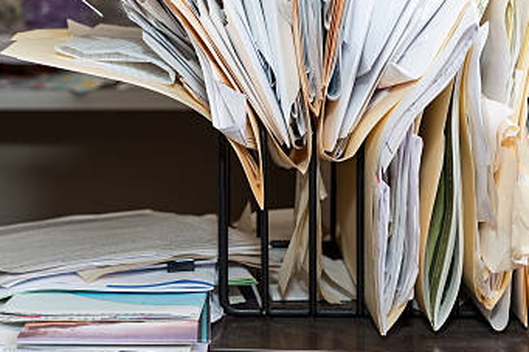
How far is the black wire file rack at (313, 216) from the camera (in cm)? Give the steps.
Opposite edges: (264, 139), (264, 317)
True span ≈ 11.7 cm
Span in the image = 317 − 139 = 178 px
Focal length ≈ 1030 px
Depth = focal length × true span ÷ span in the image = 1030 × 11.7 ÷ 178 = 67.7 cm
